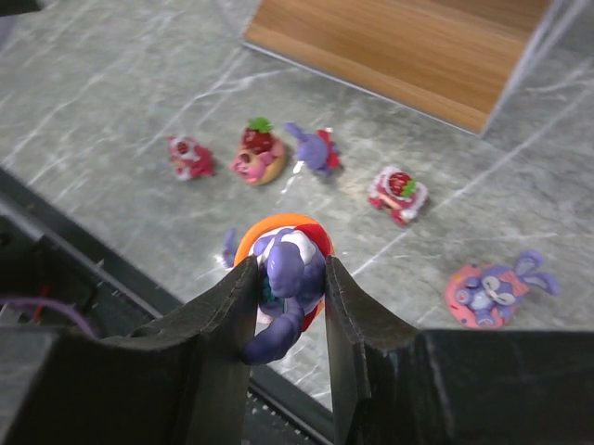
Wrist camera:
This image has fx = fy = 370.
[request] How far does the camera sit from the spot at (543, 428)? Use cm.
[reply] Approximately 2.9 cm.
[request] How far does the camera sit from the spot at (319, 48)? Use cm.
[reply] Approximately 40.5 cm.
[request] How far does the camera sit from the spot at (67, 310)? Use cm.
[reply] Approximately 45.1 cm.
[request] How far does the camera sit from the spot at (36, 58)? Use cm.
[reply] Approximately 52.2 cm.
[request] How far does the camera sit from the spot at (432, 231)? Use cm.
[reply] Approximately 36.9 cm.
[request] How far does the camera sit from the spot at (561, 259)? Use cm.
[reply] Approximately 33.8 cm.
